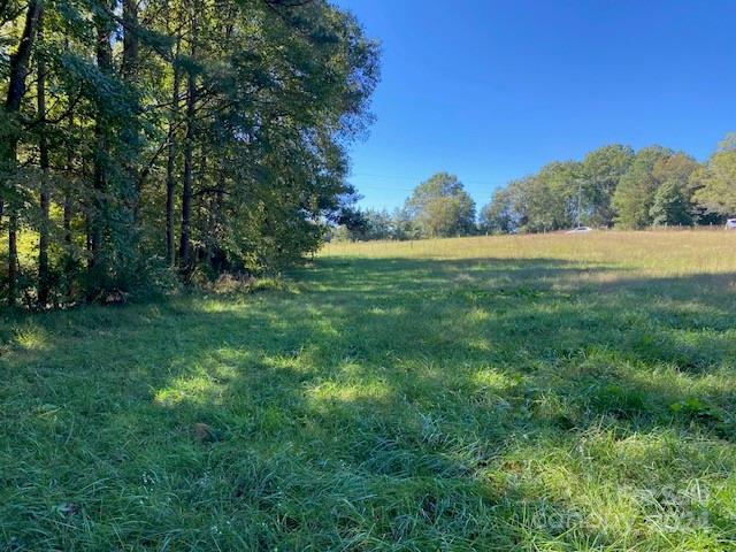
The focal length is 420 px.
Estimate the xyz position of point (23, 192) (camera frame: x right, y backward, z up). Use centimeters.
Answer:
(-426, -524, 103)

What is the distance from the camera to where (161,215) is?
1060 centimetres

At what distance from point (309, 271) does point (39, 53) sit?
10906 mm

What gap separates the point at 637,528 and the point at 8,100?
7843 mm

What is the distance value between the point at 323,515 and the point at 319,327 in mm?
4015

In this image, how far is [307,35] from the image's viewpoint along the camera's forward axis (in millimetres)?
9117

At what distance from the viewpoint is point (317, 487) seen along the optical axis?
6.89ft

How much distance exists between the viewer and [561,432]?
2605 mm

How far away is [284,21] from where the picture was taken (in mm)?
8922

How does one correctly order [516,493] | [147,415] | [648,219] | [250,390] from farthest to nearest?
[648,219]
[250,390]
[147,415]
[516,493]

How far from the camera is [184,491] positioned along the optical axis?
2061mm

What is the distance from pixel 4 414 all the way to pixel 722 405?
4.99m

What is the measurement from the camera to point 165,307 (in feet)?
24.0

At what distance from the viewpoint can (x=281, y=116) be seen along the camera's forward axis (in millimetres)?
10586

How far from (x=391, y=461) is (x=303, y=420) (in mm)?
776

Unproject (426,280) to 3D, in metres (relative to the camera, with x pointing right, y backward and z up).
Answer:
(1.62, -11.80, -0.11)

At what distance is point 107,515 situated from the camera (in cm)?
188

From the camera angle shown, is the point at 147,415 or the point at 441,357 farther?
the point at 441,357

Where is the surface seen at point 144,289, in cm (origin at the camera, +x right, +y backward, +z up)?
(-400, -757, -24)

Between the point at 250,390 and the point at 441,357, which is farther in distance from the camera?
the point at 441,357

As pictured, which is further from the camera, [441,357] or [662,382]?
[441,357]

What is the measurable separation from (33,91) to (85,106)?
1.67 meters

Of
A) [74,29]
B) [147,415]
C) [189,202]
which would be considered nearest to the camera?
[147,415]
